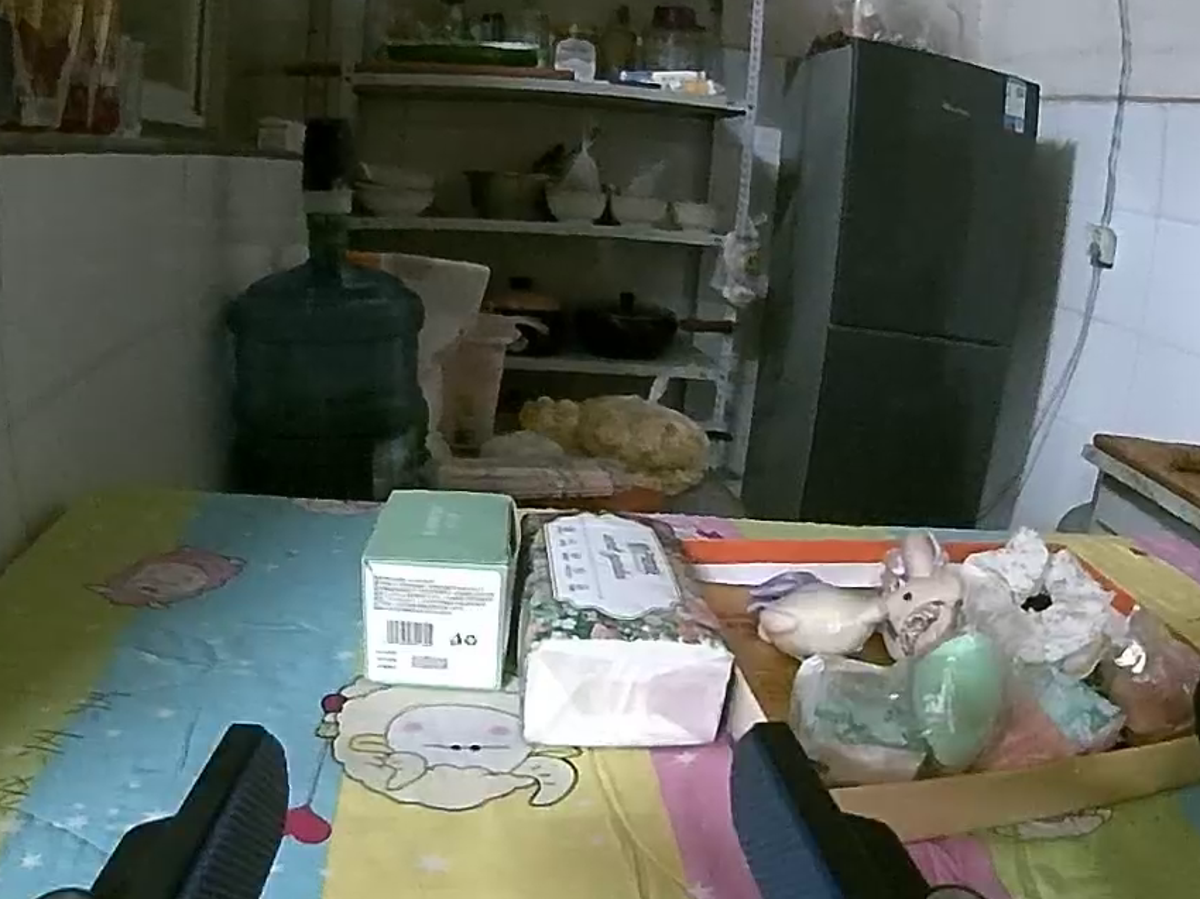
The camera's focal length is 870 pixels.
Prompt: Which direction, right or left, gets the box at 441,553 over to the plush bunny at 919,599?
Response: Right

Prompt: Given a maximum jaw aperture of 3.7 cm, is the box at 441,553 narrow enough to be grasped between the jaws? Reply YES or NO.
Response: NO

